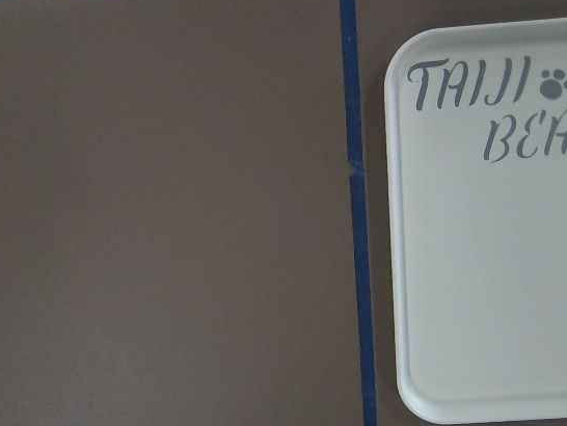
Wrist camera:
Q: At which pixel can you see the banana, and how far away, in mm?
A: not in this picture
Q: Find the distance between the spot at (x=221, y=217) and the spot at (x=475, y=117). Answer in mm. Leave out the unit.
A: 181
